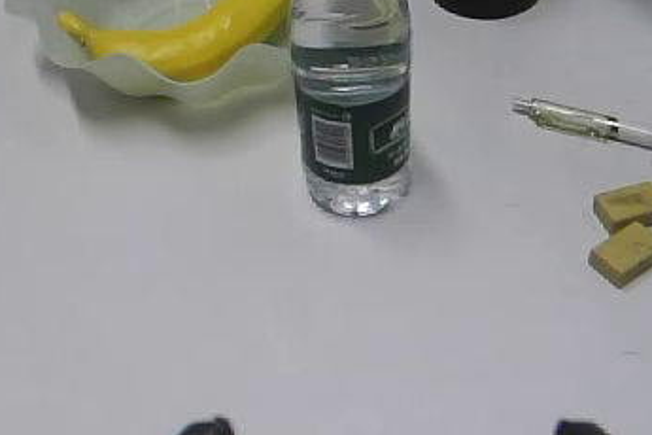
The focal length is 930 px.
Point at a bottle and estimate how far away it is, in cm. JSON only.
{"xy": [350, 34], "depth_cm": 41.5}
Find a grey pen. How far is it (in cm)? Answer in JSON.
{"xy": [550, 116], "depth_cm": 53.6}
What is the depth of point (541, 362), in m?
0.425
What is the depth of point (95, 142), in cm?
54.0
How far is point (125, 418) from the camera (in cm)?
41.1
